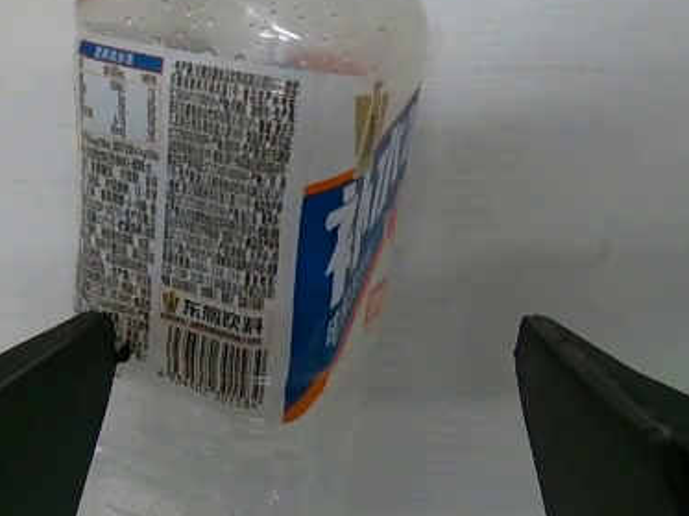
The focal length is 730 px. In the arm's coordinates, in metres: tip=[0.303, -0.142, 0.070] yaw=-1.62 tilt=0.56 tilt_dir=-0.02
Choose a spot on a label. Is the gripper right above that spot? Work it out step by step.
Label: at (244, 330)
Spot straight below the gripper: (312, 327)
Gap right in the image ≈ -0.012 m
Gap up in the image ≈ 0.005 m
Image right, in the arm's axes = (cos(yaw), sin(yaw)) = (cos(-1.62), sin(-1.62)) = (-0.049, -0.999)
Image up, in the arm's axes = (-sin(yaw), cos(yaw)) = (0.999, -0.049)
Move = gap right · image right + gap up · image up = -0.012 · (-0.049, -0.999) + 0.005 · (0.999, -0.049) = (0.006, 0.012) m
New position = tip + move = (0.303, -0.142) + (0.006, 0.012) = (0.309, -0.130) m
Distance to move = √(0.006² + 0.012²) = 0.013 m
Lined up (within 0.02 m)? 0.013 < 0.02, so yes
